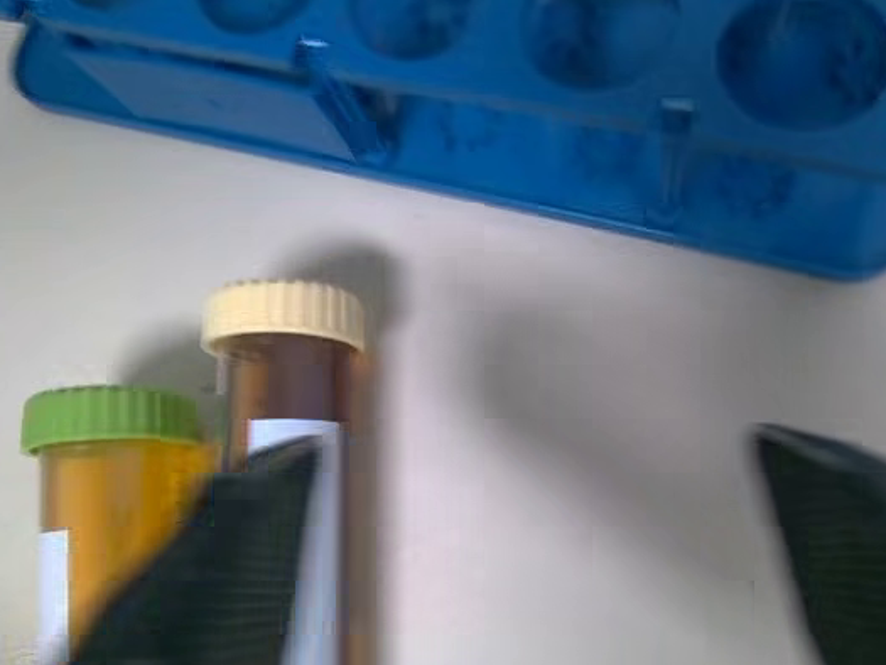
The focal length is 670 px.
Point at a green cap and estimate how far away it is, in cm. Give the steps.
Location: (81, 412)
Endpoints: (107, 384), (111, 440)
Size in the image = √((111 - 107)² + (440 - 384)²) = 56 px
Physical size ≈ 1.2 cm
Depth = focal length × physical size / size in the image = 670 × 1.2 / 56 = 14.4 cm
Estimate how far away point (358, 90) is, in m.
0.145
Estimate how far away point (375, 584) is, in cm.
15.6
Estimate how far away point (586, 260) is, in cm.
16.3
